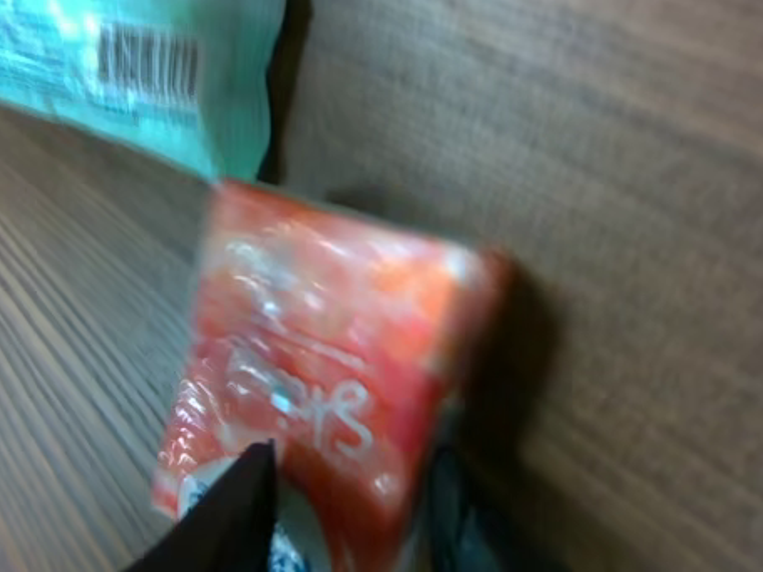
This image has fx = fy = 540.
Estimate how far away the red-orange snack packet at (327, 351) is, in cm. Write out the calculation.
Actual size ~ 5.3 cm
Endpoints: (281, 520), (365, 219)
Size in pixels = sqrt((365 - 281)**2 + (520 - 219)**2) = 313 px
Distance = focal length * actual size / size in pixels = 540 * 5.3 / 313 = 9.1 cm
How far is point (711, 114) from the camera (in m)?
0.088
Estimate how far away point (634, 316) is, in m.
0.093
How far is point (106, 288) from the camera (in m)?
0.166
